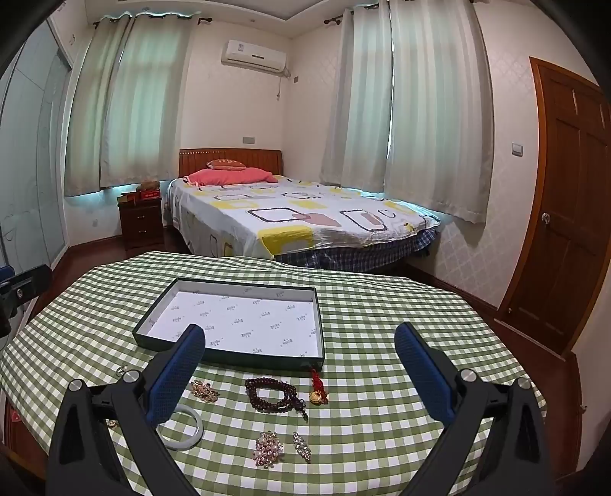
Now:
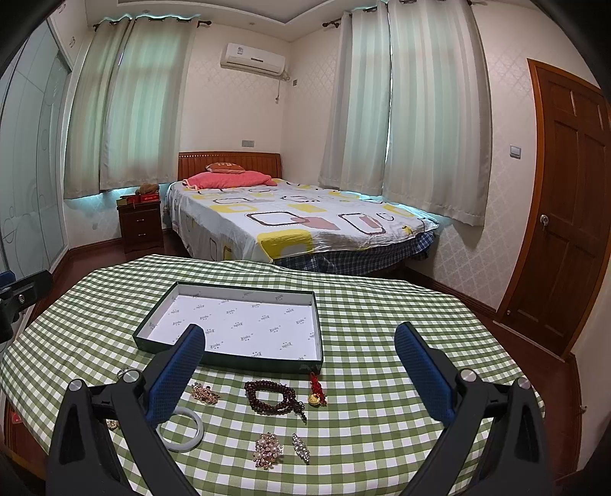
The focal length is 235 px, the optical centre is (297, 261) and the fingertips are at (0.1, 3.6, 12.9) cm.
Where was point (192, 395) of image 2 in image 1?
[191, 392]
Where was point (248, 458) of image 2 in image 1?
[248, 456]
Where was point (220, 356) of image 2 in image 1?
[221, 353]
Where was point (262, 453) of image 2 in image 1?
[262, 451]
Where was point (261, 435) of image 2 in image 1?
[262, 433]
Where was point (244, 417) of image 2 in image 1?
[244, 415]
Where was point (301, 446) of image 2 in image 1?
[302, 445]
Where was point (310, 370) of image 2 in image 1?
[311, 367]
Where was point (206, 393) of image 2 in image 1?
[206, 390]
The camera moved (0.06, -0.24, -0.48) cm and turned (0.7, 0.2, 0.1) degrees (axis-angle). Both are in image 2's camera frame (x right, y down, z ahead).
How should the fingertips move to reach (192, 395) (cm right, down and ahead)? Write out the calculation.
Same point in image 1: (191, 392)
Lens distortion: too large to triangulate
Depth by eye ≈ 27.7 cm
Right of the camera ≈ -15.4 cm
Down from the camera ≈ 19.6 cm
From the fingertips = (right, down, depth) − fingertips = (-15.4, 19.6, 27.7) − (0.1, 3.6, 12.9) = (-15.5, 16.0, 14.8) cm
Between the fingers? no
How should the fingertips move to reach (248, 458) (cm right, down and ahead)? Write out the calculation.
Same point in image 1: (248, 456)
Lens distortion: too large to triangulate
Depth by eye ≈ 20.2 cm
Right of the camera ≈ -5.9 cm
Down from the camera ≈ 23.6 cm
From the fingertips = (right, down, depth) − fingertips = (-5.9, 23.6, 20.2) − (0.1, 3.6, 12.9) = (-6.0, 20.0, 7.3) cm
Between the fingers? no
